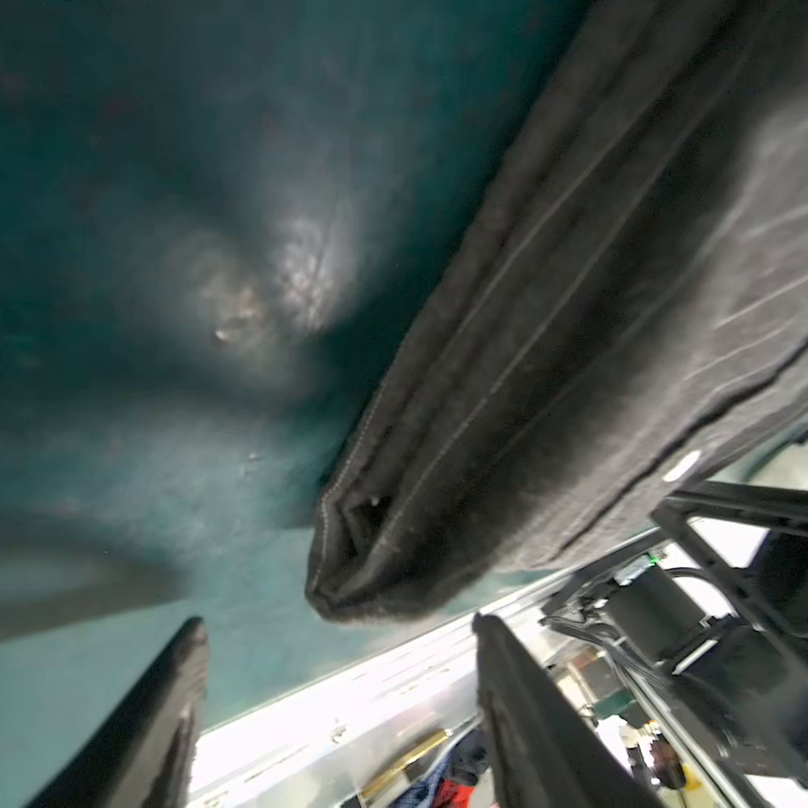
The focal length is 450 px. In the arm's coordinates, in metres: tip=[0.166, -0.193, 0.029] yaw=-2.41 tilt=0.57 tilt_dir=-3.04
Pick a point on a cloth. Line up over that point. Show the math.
Cloth: pixel (741, 189)
Going straight down, the gripper lands at: (315, 605)
Gap right in the picture ≈ 0.047 m
Gap up in the picture ≈ 0.083 m
Picture right, in the arm's axes = (cos(yaw), sin(yaw)) = (cos(-2.41), sin(-2.41)) = (-0.744, -0.668)
Picture up, in the arm's axes = (-sin(yaw), cos(yaw)) = (0.668, -0.744)
Move = gap right × picture right + gap up × picture up = 0.047 × (-0.744, -0.668) + 0.083 × (0.668, -0.744) = (0.020, -0.093) m
Target = tip + move = (0.166, -0.193) + (0.020, -0.093) = (0.186, -0.286) m
Distance to move = √(0.020² + (-0.093)²) = 0.095 m
Lined up already (within 0.02 m)? 0.095 ≥ 0.02, so no
